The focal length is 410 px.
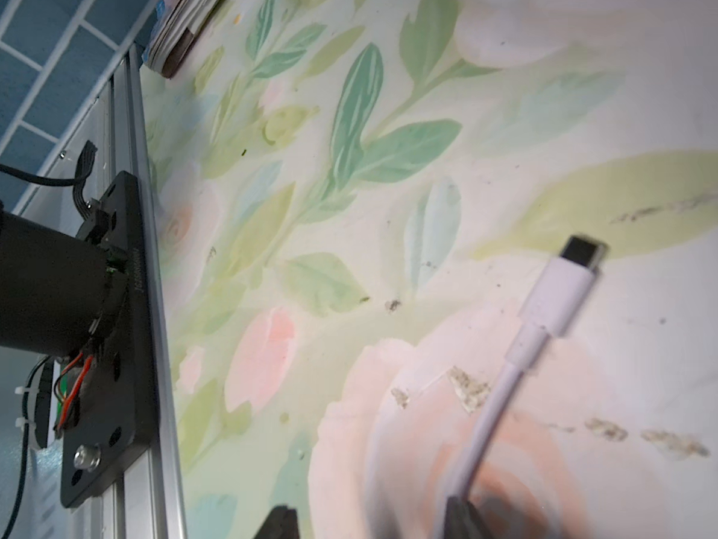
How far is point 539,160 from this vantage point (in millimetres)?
117

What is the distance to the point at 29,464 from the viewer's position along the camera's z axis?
0.255m

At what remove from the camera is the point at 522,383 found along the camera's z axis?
9.9 cm

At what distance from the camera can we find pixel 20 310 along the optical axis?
7.77 inches

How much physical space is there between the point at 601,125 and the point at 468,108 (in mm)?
43

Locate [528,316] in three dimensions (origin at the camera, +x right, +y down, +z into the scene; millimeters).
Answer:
(44, 12, 104)

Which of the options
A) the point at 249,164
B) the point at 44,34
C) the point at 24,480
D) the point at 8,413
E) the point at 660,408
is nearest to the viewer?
the point at 660,408

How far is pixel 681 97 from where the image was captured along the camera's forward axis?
10.0 centimetres

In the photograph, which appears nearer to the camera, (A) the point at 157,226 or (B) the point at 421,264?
(B) the point at 421,264

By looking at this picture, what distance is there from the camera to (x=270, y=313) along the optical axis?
166mm

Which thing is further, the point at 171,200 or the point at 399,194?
the point at 171,200

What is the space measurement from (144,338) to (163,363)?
2.0 cm

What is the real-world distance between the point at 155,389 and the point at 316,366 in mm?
104

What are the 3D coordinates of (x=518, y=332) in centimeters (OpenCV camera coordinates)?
(4.1, 1.5, 10.4)

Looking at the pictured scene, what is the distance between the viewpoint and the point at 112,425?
191 millimetres

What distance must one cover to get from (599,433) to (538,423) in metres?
0.012

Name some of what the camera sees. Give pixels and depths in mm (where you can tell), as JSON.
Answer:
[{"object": "plug", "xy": [559, 288], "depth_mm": 102}, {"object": "charging cable", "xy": [491, 413]}]

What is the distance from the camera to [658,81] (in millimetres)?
105
